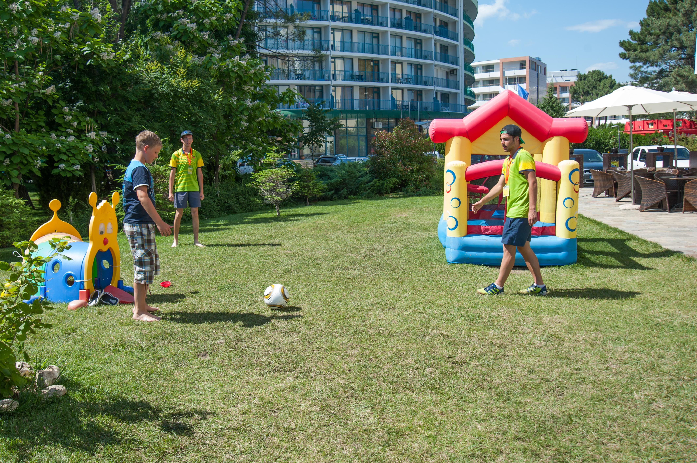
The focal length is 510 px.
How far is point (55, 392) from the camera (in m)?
3.363
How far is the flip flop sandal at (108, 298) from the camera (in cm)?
562.5
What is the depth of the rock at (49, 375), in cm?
350.6
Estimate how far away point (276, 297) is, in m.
5.402
